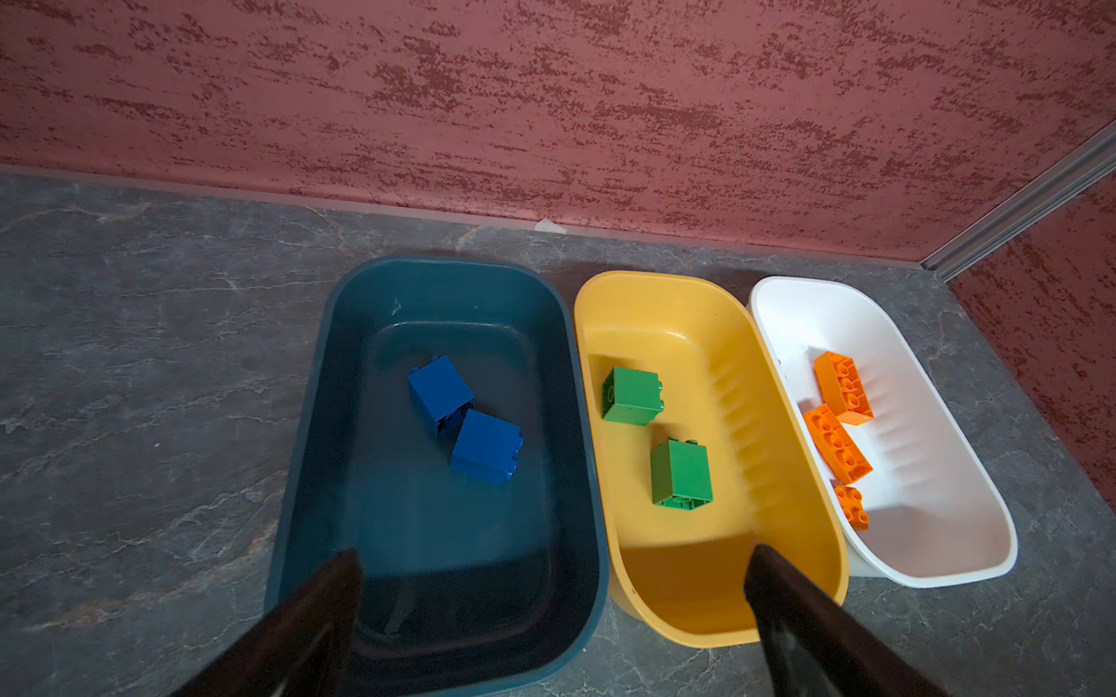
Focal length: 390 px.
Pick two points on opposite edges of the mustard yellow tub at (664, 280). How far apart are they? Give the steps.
Physical span ≈ 24.8 cm
Edges: (689, 277), (738, 645)
Span in the image = √((738 − 689)² + (645 − 277)²) = 371 px
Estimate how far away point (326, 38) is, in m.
0.294
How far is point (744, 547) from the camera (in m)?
0.301
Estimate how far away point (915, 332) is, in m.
0.496
